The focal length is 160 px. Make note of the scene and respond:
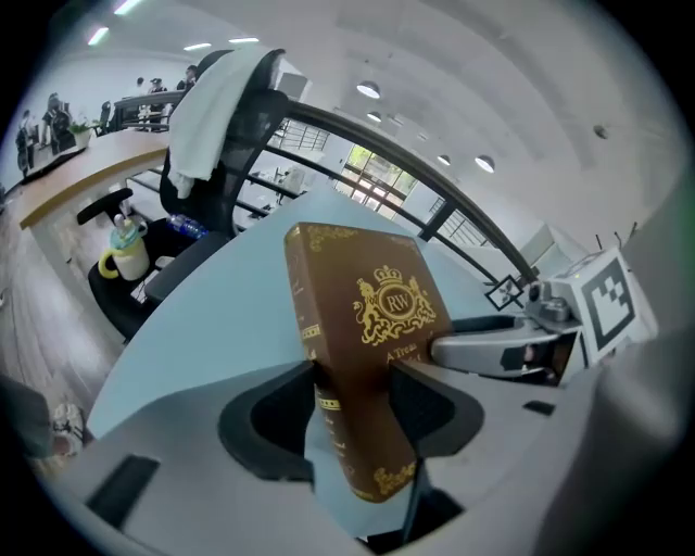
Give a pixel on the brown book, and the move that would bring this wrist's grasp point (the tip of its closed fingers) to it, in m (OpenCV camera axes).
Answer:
(365,326), offset (0.002, -0.019, 0.003)

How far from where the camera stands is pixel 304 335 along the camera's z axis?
0.388 feet

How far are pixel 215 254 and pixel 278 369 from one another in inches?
8.12

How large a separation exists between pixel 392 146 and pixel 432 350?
740mm

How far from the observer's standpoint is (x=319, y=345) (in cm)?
9.9

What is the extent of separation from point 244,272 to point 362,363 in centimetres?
19.1

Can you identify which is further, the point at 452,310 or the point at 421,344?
the point at 452,310

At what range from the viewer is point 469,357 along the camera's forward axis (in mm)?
104

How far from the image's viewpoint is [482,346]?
0.097 meters

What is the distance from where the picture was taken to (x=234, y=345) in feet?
0.454

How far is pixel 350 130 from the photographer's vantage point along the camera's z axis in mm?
526

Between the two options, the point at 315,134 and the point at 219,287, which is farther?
the point at 315,134

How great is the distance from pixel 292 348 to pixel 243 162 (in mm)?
530

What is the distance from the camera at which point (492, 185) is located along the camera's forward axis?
357.8 cm

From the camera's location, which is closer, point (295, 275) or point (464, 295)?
point (295, 275)

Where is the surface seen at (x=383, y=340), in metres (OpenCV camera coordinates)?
(0.024, 0.046, 0.115)

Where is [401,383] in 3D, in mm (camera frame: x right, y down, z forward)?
(31, 67, 90)

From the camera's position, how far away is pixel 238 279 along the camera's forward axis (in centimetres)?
18.8
